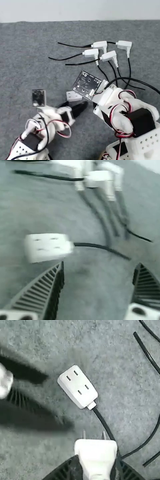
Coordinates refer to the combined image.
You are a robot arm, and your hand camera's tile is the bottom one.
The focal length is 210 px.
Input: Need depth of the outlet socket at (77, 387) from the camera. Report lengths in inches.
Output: Approximately 10in.
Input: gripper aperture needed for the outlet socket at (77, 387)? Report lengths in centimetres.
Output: Approximately 3cm.
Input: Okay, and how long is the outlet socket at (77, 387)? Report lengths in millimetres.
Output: Approximately 49mm.
